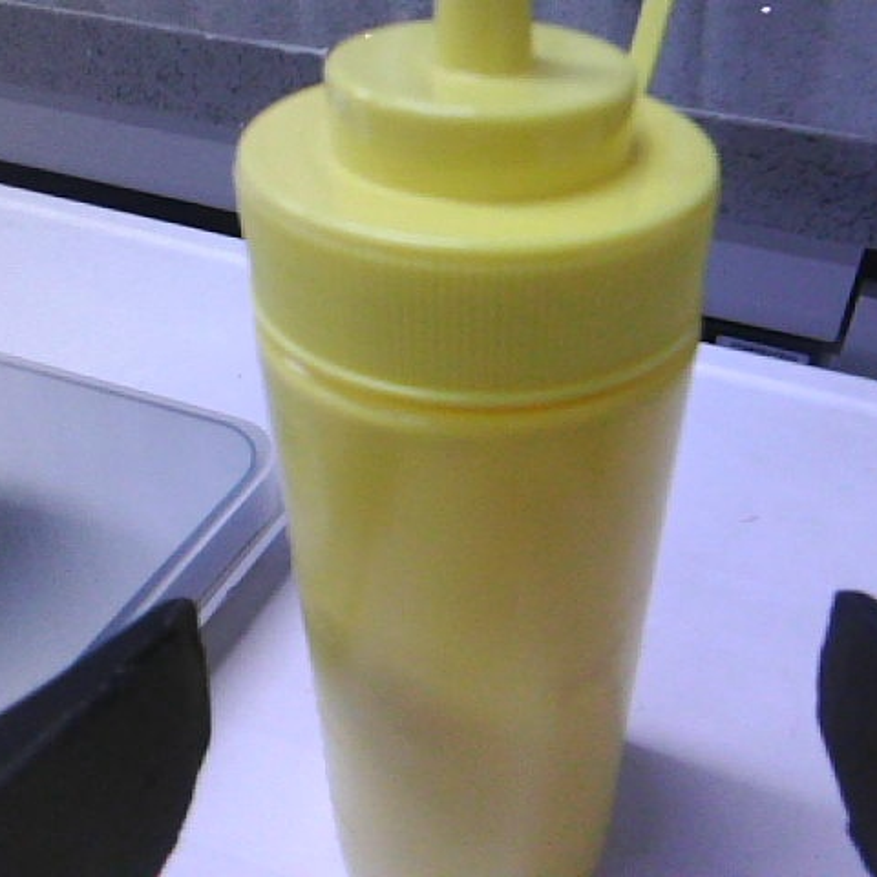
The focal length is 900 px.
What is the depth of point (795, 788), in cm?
22.2
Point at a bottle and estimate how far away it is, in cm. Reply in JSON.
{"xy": [479, 218], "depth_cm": 9.5}
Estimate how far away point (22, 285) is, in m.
0.40
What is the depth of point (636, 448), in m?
0.12
